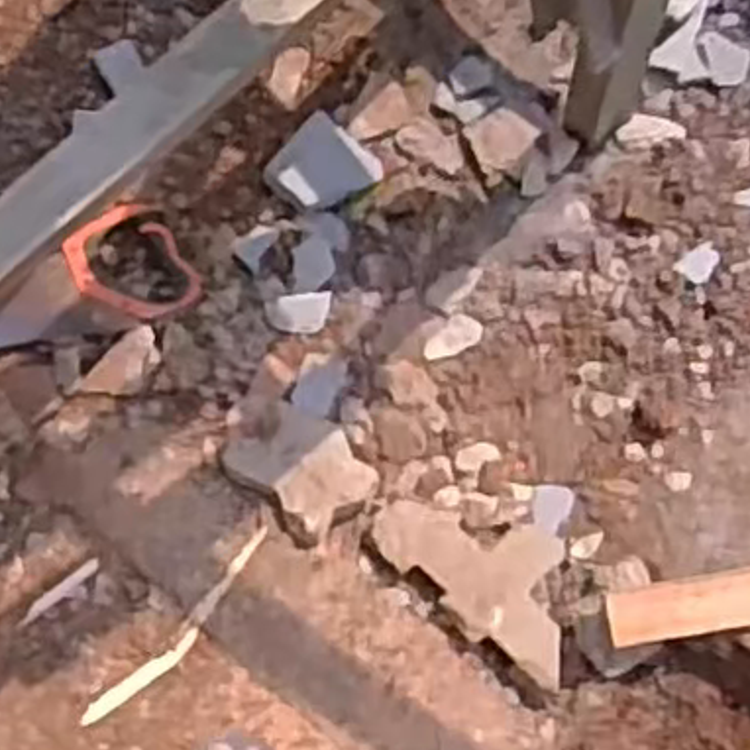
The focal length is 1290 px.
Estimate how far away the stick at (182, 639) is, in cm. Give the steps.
Endpoints: (272, 527), (84, 728)
Actual span ≈ 30.7 cm
Span in the image = √((272 - 84)² + (728 - 527)²) = 275 px
Depth = focal length · actual span / span in the image = 1290 · 30.7 / 275 = 144.0 cm
